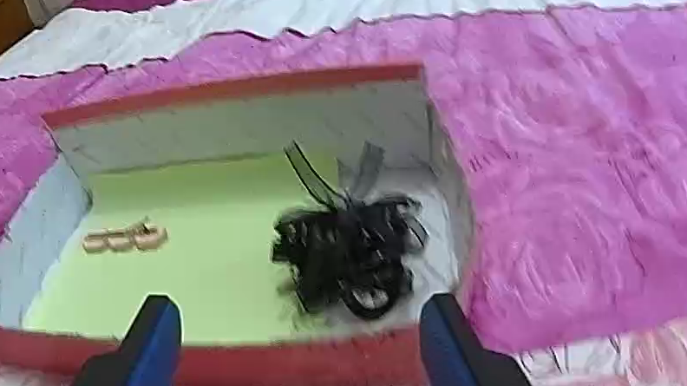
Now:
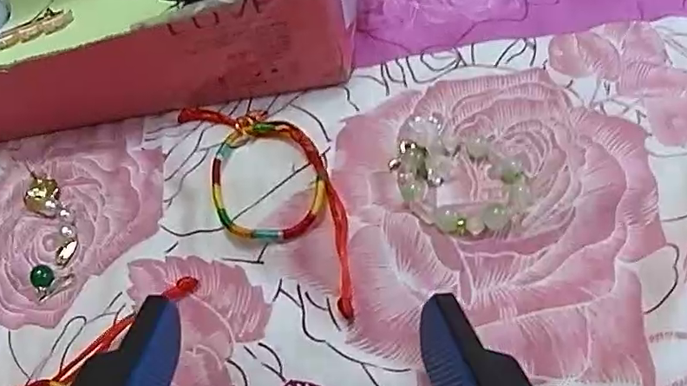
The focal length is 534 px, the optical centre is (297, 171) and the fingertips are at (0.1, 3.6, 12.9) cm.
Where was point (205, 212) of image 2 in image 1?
out of view
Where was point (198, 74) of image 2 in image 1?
[318, 364]
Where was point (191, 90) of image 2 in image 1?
[309, 374]
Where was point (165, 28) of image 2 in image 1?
[303, 346]
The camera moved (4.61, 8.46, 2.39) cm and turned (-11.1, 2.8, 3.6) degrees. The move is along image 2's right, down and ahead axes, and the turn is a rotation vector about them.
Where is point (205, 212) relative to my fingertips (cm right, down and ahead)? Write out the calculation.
Same point in image 1: out of view, so can't triangulate
Depth ≈ 18.9 cm
Right of the camera = (x − centre x) × depth / focal length = (205 − 297) × 18.9 / 534 = -3.3 cm
Down from the camera = (y − centre y) × depth / focal length = (212 − 171) × 18.9 / 534 = 1.5 cm
Offset = (right, down, depth) − fingertips = (-3.3, 1.5, 18.9) − (0.1, 3.6, 12.9) = (-3.4, -2.1, 6.0) cm
Between the fingers? no
